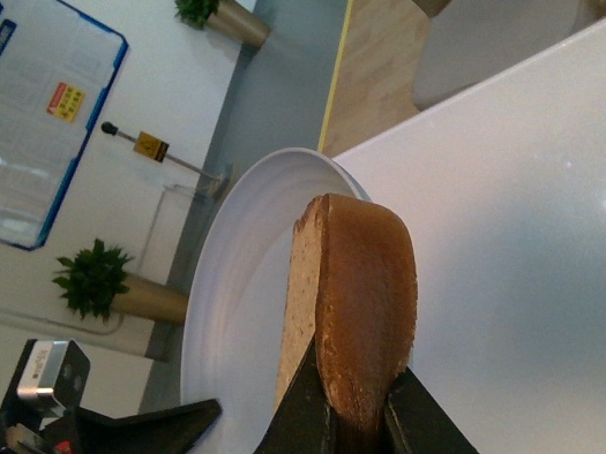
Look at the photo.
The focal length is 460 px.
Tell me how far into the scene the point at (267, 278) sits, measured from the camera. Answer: The range from the camera to the point at (267, 278) is 11.4 inches.
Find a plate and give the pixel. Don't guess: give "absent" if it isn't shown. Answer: (236, 305)
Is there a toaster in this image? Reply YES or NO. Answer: NO
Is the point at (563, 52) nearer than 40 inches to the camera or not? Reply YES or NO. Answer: YES
